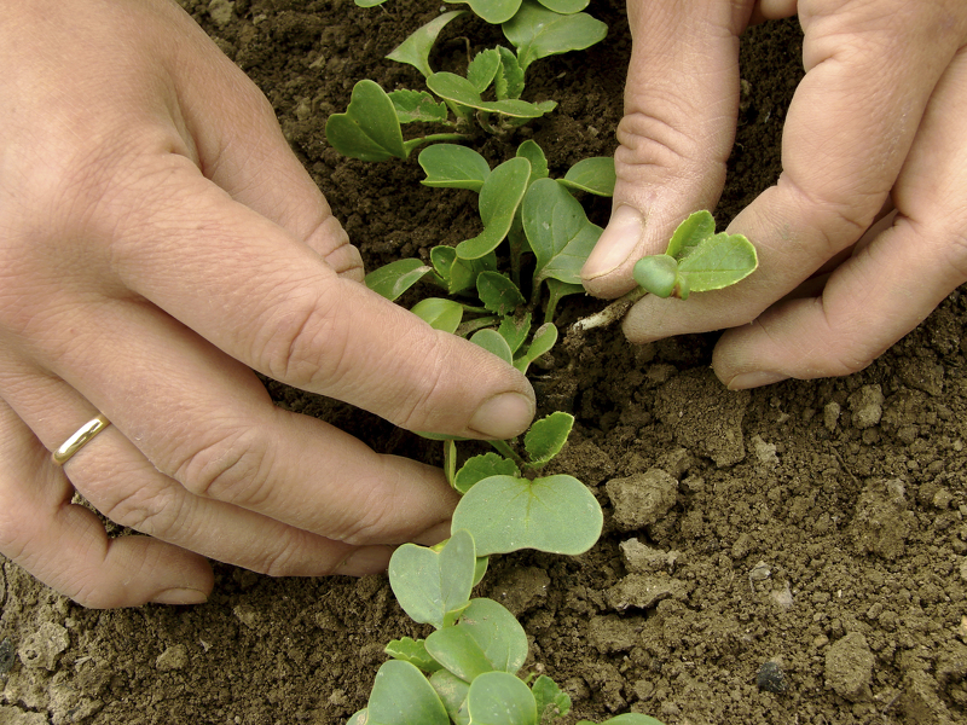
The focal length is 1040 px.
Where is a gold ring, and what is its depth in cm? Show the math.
Position in the image: (80, 439)
Endpoints: (53, 460), (104, 417)
Apparent size = sqrt((104 - 53)^2 + (460 - 417)^2) = 67 px
Real size: about 1.4 cm
Distance from the camera = focal length * real size / apparent size = 1040 * 1.4 / 67 = 21.7 cm
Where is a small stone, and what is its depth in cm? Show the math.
Position in the image: (642, 498)
Endpoints: (614, 510), (677, 482)
Apparent size = sqrt((677 - 614)^2 + (510 - 482)^2) = 69 px
Real size: about 1.4 cm
Distance from the camera = focal length * real size / apparent size = 1040 * 1.4 / 69 = 21.1 cm
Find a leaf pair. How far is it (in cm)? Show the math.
Position in the image: (696, 260)
Endpoints: (635, 278), (752, 245)
Apparent size = sqrt((752 - 635)^2 + (278 - 245)^2) = 122 px
Real size: about 2.2 cm
Distance from the camera = focal length * real size / apparent size = 1040 * 2.2 / 122 = 18.8 cm
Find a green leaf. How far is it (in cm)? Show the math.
Position in the image: (530, 515)
Endpoints: (453, 512), (602, 517)
Apparent size = sqrt((602 - 453)^2 + (517 - 512)^2) = 149 px
Real size: about 2.8 cm
Distance from the camera = focal length * real size / apparent size = 1040 * 2.8 / 149 = 19.5 cm
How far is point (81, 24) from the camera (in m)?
0.199
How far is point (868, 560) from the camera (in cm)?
20.4
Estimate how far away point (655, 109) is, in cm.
20.8
